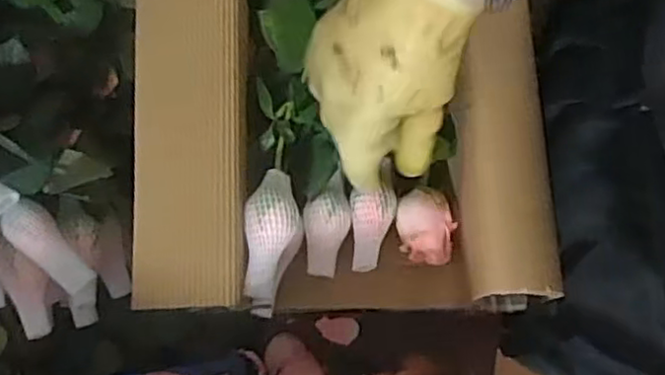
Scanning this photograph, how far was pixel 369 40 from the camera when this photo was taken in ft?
1.180

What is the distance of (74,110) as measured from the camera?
1.701 ft

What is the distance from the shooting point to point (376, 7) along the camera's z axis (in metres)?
0.357

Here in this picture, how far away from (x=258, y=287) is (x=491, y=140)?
0.171 metres

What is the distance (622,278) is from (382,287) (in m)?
0.162

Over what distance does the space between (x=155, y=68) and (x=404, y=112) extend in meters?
0.176

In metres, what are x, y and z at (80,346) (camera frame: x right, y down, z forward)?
(-0.210, 0.133, 0.579)

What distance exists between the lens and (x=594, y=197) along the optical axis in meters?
0.434

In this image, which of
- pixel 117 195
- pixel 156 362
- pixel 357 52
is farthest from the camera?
pixel 156 362

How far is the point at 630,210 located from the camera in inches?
15.75

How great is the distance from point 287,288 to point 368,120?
166 millimetres

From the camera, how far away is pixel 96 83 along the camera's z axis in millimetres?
537

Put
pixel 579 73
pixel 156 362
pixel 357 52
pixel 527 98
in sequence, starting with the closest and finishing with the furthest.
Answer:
pixel 357 52 < pixel 527 98 < pixel 579 73 < pixel 156 362

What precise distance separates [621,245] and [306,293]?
21.5cm

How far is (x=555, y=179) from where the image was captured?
18.25 inches

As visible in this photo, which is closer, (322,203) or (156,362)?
(322,203)

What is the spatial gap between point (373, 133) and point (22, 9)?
0.289m

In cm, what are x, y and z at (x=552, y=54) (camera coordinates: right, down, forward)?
(16.2, -9.8, 49.6)

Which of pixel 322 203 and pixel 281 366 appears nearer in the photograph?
pixel 322 203

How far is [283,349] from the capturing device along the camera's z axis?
569mm

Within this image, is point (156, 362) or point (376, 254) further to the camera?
point (156, 362)

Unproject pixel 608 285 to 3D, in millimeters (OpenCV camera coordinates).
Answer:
(181, 64, 442)

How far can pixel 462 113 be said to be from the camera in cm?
43.7
